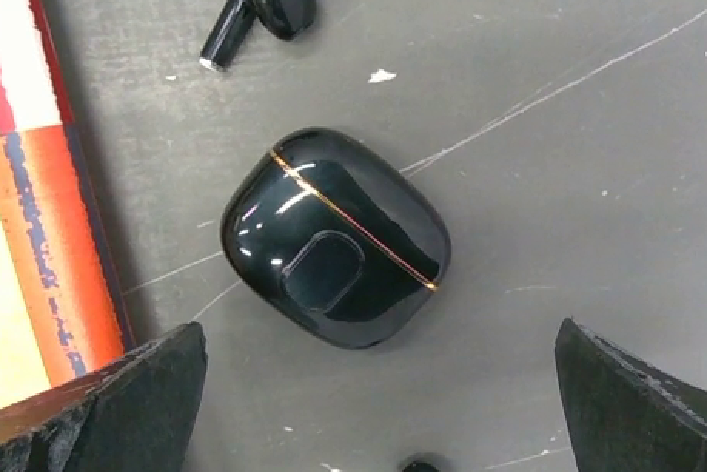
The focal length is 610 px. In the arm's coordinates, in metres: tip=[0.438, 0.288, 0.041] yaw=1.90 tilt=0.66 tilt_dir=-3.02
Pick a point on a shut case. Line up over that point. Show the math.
Shut case: at (338, 259)
Where the gripper would land: (379, 341)
Offset right in the image ≈ -0.010 m
Offset up in the image ≈ 0.021 m
Image right, in the arm's axes = (cos(yaw), sin(yaw)) = (cos(1.90), sin(1.90)) = (-0.323, 0.946)
Image up, in the arm's axes = (-sin(yaw), cos(yaw)) = (-0.946, -0.323)
Move = offset right × image right + offset up × image up = -0.010 × (-0.323, 0.946) + 0.021 × (-0.946, -0.323) = (-0.017, -0.016) m
Goal = tip + move = (0.438, 0.288) + (-0.017, -0.016) = (0.421, 0.272) m
Length of the move = √((-0.017)² + (-0.016)²) = 0.023 m
Lined up to begin with (within 0.02 m)? 0.023 ≥ 0.02, so no
